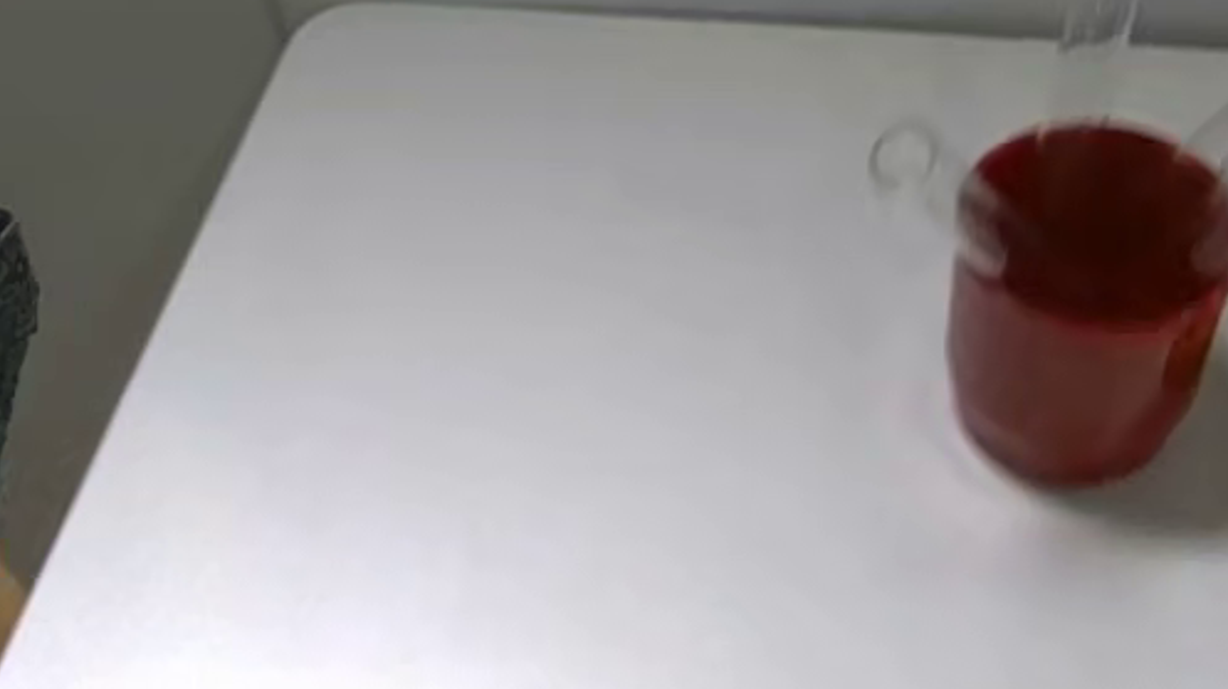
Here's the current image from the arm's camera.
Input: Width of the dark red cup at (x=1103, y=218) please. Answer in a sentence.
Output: The physical width of the dark red cup at (x=1103, y=218) comes out to 7.1 centimeters.
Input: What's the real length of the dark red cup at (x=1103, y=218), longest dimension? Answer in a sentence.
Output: The physical length of the dark red cup at (x=1103, y=218) comes to roughly 11.1 centimeters.
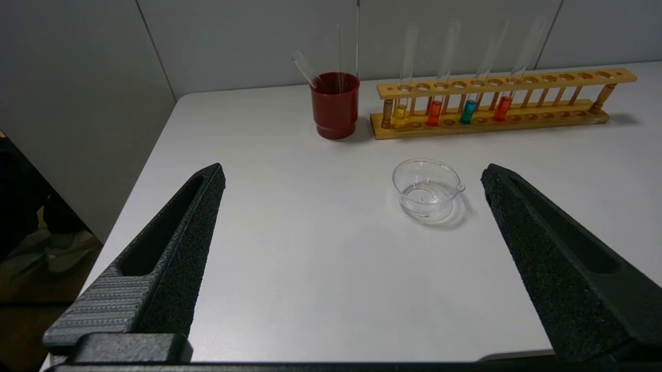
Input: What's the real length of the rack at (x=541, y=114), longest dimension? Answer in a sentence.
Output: The physical length of the rack at (x=541, y=114) comes to roughly 38.5 centimeters.
